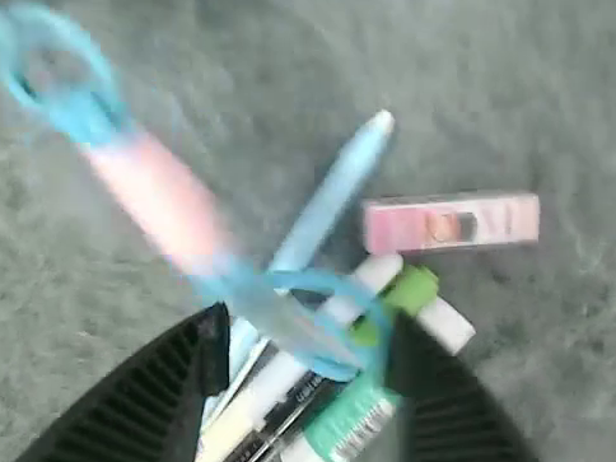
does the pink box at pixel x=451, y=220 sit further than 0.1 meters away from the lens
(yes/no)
Yes.
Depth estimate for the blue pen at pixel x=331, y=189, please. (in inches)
Around 7.8 inches.
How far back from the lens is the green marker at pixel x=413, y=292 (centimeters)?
20.1 centimeters, roughly.
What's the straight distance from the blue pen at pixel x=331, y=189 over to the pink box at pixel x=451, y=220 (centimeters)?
Best guess: 4.2 centimeters.
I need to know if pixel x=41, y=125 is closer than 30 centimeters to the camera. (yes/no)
Yes.
